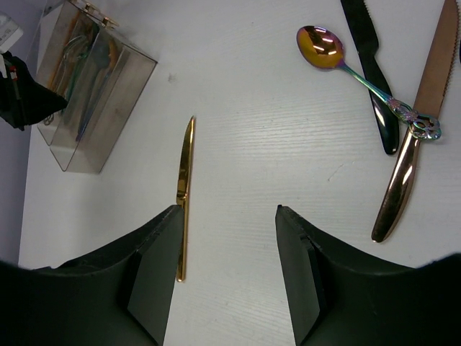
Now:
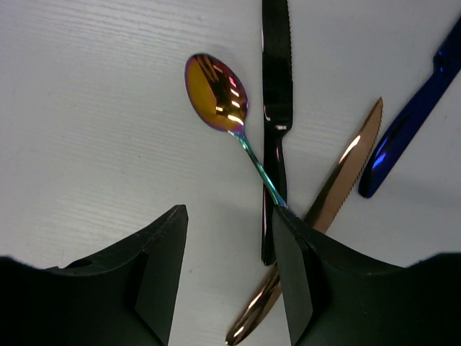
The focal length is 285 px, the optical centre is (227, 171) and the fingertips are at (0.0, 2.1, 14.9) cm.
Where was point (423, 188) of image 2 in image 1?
out of view
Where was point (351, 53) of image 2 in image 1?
out of view
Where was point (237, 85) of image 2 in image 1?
[330, 35]
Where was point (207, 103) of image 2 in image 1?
[311, 50]
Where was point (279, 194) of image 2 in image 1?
[383, 91]
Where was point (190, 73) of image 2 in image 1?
[300, 39]
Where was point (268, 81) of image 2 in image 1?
[352, 22]
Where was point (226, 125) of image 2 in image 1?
[330, 61]
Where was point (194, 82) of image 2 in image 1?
[302, 43]
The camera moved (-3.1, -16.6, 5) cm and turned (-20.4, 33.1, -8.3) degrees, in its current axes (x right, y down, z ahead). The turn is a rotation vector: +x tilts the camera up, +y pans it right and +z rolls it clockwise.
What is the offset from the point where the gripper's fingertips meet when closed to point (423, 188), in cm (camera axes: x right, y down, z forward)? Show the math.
In image 1: out of view, so can't triangulate
Depth by eye ≈ 19.9 cm
Right of the camera = (x − centre x) × depth / focal length = (423 − 227) × 19.9 / 285 = 13.7 cm
Down from the camera = (y − centre y) × depth / focal length = (188 − 171) × 19.9 / 285 = 1.2 cm
Offset = (right, down, depth) − fingertips = (13.7, 1.2, 19.9) − (0.0, 2.1, 14.9) = (13.7, -0.9, 5.0) cm
Between the fingers? no
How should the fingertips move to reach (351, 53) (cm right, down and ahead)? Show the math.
In image 1: out of view, so can't triangulate
Depth by eye ≈ 18.2 cm
Right of the camera = (x − centre x) × depth / focal length = (351 − 227) × 18.2 / 285 = 7.9 cm
Down from the camera = (y − centre y) × depth / focal length = (53 − 171) × 18.2 / 285 = -7.5 cm
Offset = (right, down, depth) − fingertips = (7.9, -7.5, 18.2) − (0.0, 2.1, 14.9) = (7.9, -9.6, 3.3) cm
Between the fingers? no
